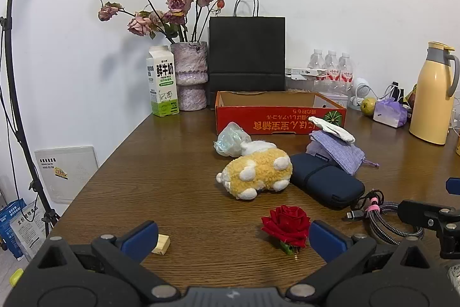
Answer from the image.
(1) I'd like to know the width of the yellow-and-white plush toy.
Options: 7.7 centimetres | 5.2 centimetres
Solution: 7.7 centimetres
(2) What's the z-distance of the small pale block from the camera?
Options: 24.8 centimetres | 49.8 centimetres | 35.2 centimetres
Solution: 24.8 centimetres
